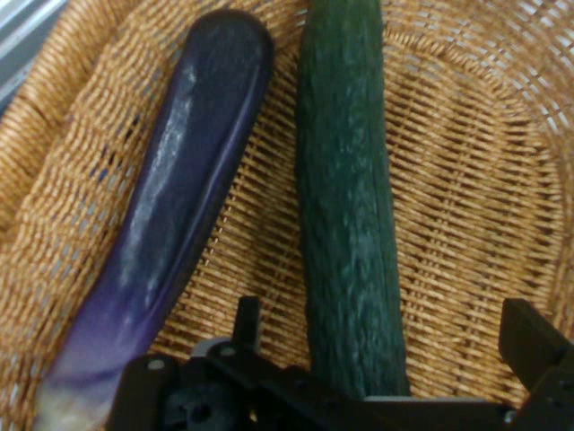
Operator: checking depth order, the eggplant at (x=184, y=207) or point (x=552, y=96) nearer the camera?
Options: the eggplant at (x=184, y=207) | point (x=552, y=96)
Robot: the eggplant at (x=184, y=207)
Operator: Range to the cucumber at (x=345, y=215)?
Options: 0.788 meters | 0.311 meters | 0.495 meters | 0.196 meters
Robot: 0.196 meters
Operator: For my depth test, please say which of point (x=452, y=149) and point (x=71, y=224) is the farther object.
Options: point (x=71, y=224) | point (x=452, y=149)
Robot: point (x=452, y=149)
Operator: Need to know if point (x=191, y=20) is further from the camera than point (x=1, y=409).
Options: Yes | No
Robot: Yes
